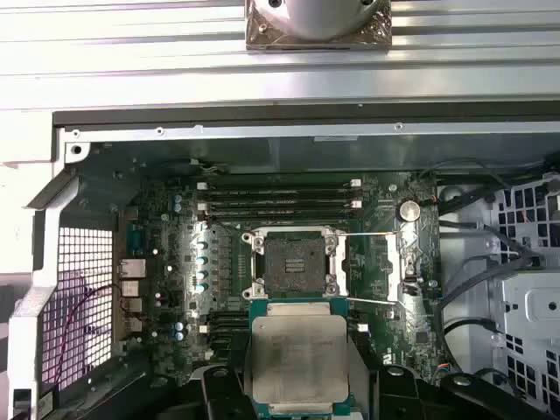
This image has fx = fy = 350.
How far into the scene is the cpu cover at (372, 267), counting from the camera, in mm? ~339 millimetres
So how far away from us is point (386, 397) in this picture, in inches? ~3.9 inches
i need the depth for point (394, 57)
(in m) ~0.376 metres
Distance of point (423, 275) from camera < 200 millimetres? No
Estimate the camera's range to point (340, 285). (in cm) ~33.0 centimetres
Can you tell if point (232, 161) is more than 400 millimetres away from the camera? No
